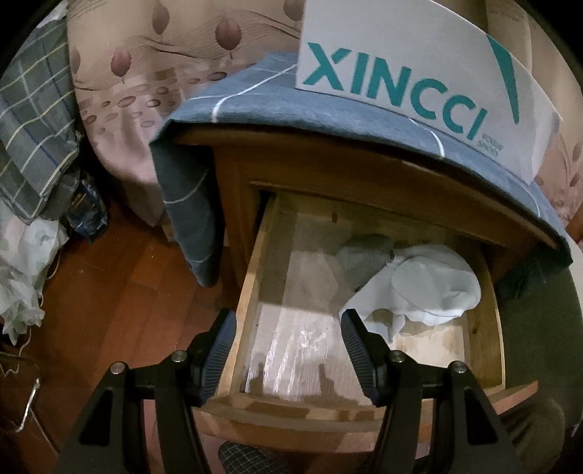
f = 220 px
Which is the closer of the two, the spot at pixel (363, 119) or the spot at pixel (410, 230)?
spot at pixel (363, 119)
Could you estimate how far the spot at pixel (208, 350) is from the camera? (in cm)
8
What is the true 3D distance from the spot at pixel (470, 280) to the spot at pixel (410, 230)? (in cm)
14
